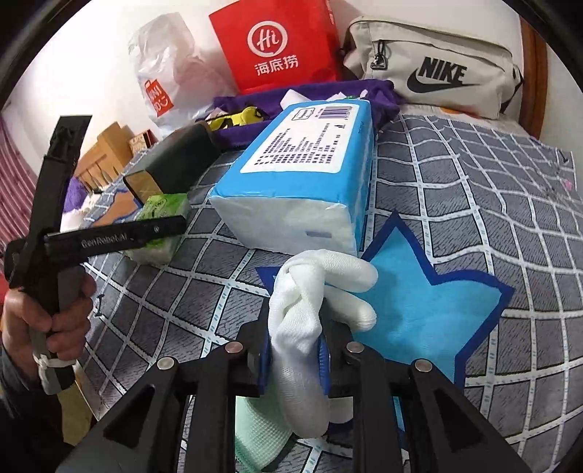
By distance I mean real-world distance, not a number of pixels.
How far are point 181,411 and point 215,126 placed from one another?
0.397m

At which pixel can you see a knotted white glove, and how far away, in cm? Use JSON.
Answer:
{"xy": [310, 302], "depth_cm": 8.9}

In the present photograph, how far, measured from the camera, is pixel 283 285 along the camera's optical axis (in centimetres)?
9.5

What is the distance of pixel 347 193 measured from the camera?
105 mm

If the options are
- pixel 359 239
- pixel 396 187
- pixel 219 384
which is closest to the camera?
pixel 219 384

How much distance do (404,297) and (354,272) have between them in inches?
1.52

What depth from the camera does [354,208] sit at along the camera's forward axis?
0.111 m

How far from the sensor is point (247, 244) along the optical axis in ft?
0.537

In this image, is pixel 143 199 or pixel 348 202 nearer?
pixel 348 202

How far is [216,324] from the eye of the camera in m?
0.134

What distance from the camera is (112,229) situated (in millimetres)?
111

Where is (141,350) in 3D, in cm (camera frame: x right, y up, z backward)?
(-12.3, -8.2, -13.4)

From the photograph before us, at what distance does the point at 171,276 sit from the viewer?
0.171 m

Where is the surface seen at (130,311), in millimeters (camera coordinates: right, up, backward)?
(-152, -59, -159)

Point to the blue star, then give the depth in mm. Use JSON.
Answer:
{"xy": [430, 302], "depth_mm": 107}

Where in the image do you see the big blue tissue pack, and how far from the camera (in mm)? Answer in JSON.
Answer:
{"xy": [302, 182], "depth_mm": 114}

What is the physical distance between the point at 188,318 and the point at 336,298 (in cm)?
10.6

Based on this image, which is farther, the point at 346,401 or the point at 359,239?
the point at 359,239

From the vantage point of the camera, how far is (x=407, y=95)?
0.965 ft

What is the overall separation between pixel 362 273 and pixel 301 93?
0.409 meters
